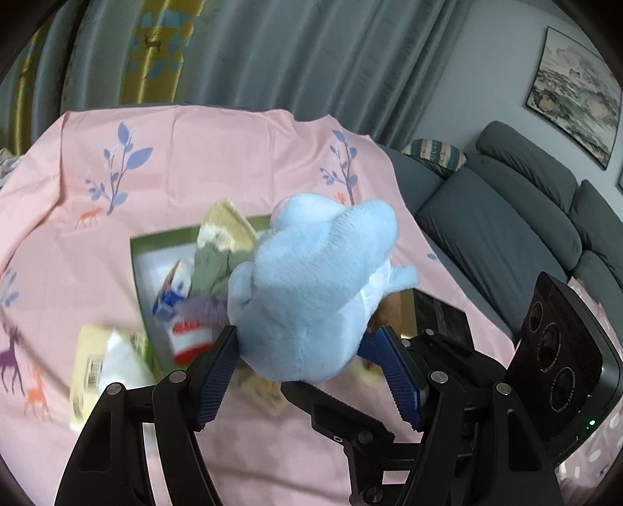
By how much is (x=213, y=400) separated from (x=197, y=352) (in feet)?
0.580

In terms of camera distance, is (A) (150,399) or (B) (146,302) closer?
(A) (150,399)

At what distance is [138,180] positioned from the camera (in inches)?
15.17

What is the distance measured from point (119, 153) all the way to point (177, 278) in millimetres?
359

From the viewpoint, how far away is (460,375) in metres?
0.117

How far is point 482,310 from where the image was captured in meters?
0.621

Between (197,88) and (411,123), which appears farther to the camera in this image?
(411,123)

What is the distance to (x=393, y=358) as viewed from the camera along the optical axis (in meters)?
0.089

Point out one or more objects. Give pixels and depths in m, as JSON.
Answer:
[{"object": "white cloth", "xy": [123, 367], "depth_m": 0.157}, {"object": "light blue plush toy", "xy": [311, 288], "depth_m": 0.093}, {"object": "green box", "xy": [171, 237], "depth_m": 0.298}, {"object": "grey sofa", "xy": [506, 218], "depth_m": 0.673}]

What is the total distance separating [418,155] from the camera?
3.146 feet

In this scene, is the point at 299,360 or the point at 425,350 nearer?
the point at 299,360

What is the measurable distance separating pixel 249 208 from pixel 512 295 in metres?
0.857

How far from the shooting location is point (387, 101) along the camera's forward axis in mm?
1017

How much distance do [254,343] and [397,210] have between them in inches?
27.35

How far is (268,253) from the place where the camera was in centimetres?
10.1

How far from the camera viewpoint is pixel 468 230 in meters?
0.726

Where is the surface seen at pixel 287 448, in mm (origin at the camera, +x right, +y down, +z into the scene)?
(-24, 197, 205)

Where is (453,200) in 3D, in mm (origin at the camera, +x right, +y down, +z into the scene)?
(563, -257, 791)
